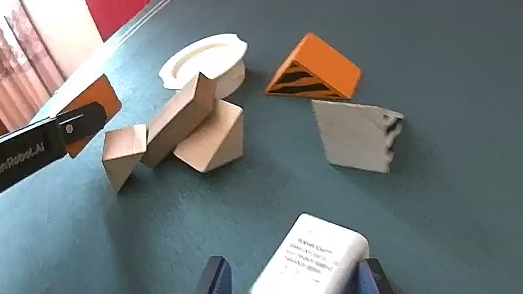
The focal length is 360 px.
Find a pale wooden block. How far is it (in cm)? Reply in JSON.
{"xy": [359, 134], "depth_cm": 15.2}
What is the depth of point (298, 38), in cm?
26.9
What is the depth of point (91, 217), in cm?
19.8
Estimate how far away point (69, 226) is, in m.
0.198
